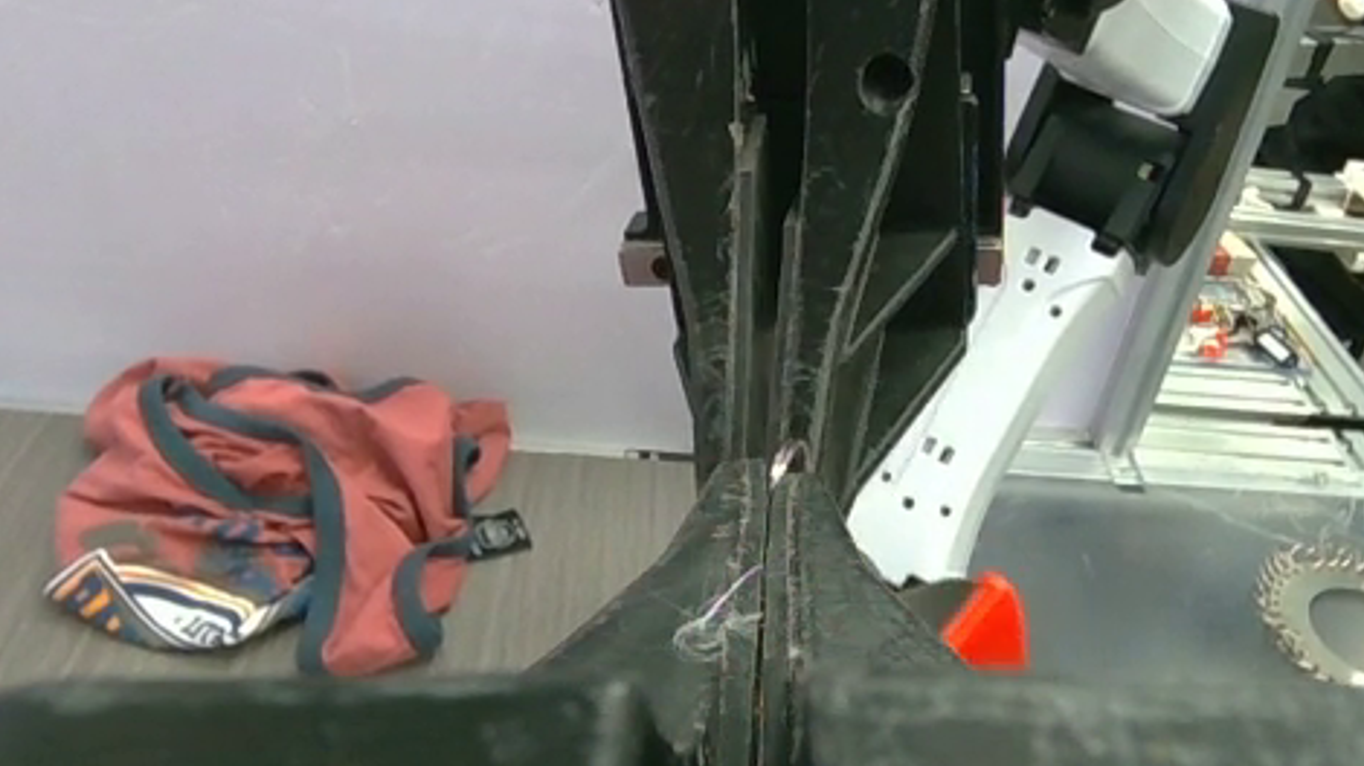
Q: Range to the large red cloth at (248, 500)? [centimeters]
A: Somewhere near 68.6 centimeters.
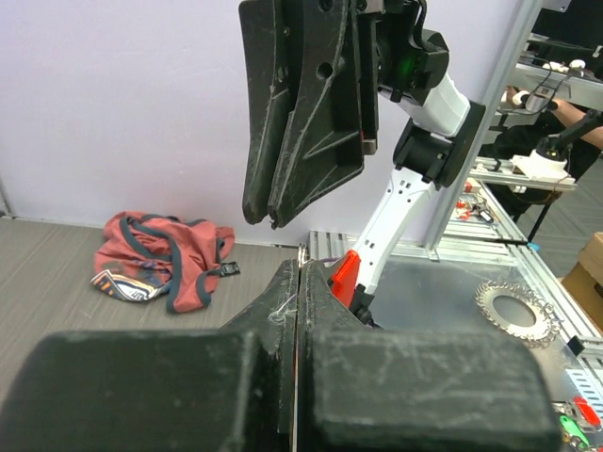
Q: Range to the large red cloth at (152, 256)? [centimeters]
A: Somewhere near 71.3 centimeters.
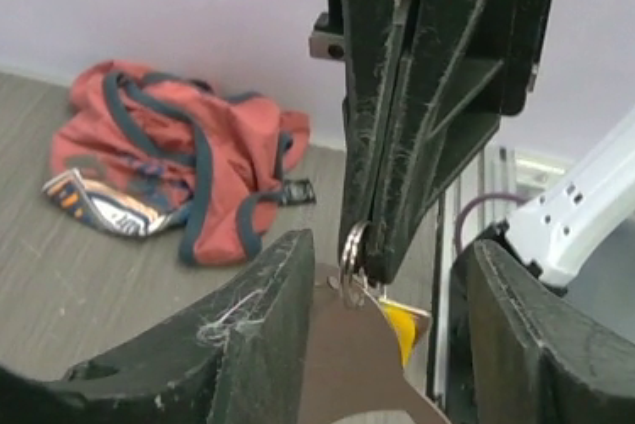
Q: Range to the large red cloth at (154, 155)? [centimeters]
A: Somewhere near 68.3 centimeters.
